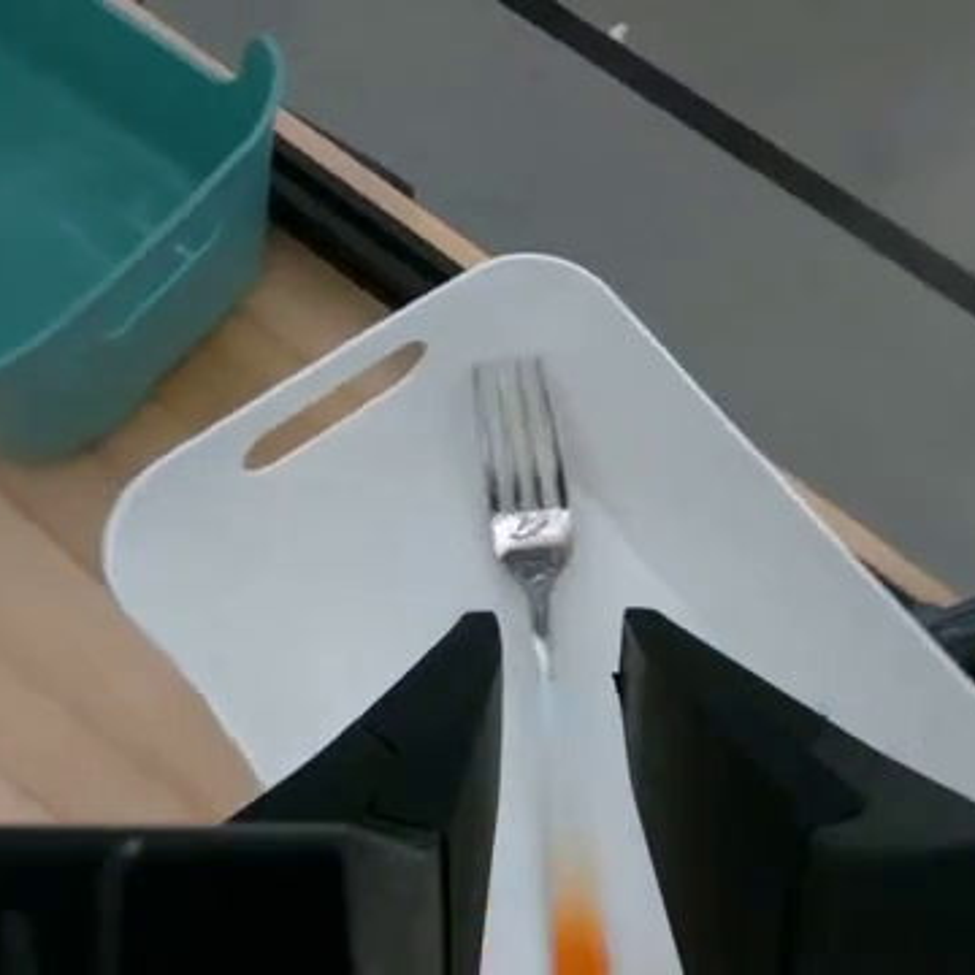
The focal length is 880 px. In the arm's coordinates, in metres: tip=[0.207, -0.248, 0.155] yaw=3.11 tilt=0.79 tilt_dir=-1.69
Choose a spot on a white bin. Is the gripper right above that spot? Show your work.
White bin: at (710, 543)
Going straight down, the gripper lands at: (479, 780)
Offset right in the image ≈ 0.065 m
Offset up in the image ≈ 0.064 m
Image right, in the arm's axes = (cos(yaw), sin(yaw)) = (cos(3.11), sin(3.11)) = (-1.000, 0.032)
Image up, in the arm's axes = (-sin(yaw), cos(yaw)) = (-0.032, -1.000)
Move = offset right * image right + offset up * image up = 0.065 * (-1.000, 0.032) + 0.064 * (-0.032, -1.000) = (-0.067, -0.062) m
New position = tip + move = (0.207, -0.248) + (-0.067, -0.062) = (0.140, -0.310) m
Distance to move = sqrt((-0.067)^2 + (-0.062)^2) = 0.091 m
Lined up (within 0.02 m)? 0.091 >= 0.02, so no
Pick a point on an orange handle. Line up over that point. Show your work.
Orange handle: at (567, 908)
Going straight down, the gripper lands at: (479, 780)
Offset right in the image ≈ 0.024 m
Offset up in the image ≈ -0.032 m
Image right, in the arm's axes = (cos(yaw), sin(yaw)) = (cos(3.11), sin(3.11)) = (-1.000, 0.032)
Image up, in the arm's axes = (-sin(yaw), cos(yaw)) = (-0.032, -1.000)
Move = offset right * image right + offset up * image up = 0.024 * (-1.000, 0.032) + (-0.032) * (-0.032, -1.000) = (-0.023, 0.033) m
New position = tip + move = (0.207, -0.248) + (-0.023, 0.033) = (0.184, -0.215) m
Distance to move = sqrt((-0.023)^2 + 0.033^2) = 0.040 m
Lined up to begin with (within 0.02 m)? 0.040 >= 0.02, so no
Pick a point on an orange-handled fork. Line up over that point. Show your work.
Orange-handled fork: at (524, 515)
Going straight down, the gripper lands at: (479, 780)
Offset right in the image ≈ 0.012 m
Offset up in the image ≈ 0.075 m
Image right, in the arm's axes = (cos(yaw), sin(yaw)) = (cos(3.11), sin(3.11)) = (-1.000, 0.032)
Image up, in the arm's axes = (-sin(yaw), cos(yaw)) = (-0.032, -1.000)
Move = offset right * image right + offset up * image up = 0.012 * (-1.000, 0.032) + 0.075 * (-0.032, -1.000) = (-0.014, -0.075) m
New position = tip + move = (0.207, -0.248) + (-0.014, -0.075) = (0.193, -0.323) m
Distance to move = sqrt((-0.014)^2 + (-0.075)^2) = 0.076 m
Lined up to begin with (within 0.02 m)? 0.076 >= 0.02, so no
